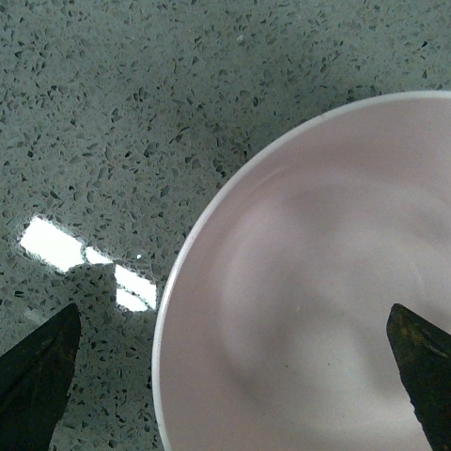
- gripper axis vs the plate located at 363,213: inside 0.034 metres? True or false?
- False
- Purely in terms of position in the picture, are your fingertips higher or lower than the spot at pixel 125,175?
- Lower.
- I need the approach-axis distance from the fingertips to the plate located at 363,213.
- 0.039 metres forward.
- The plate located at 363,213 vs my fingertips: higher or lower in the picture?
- Higher.
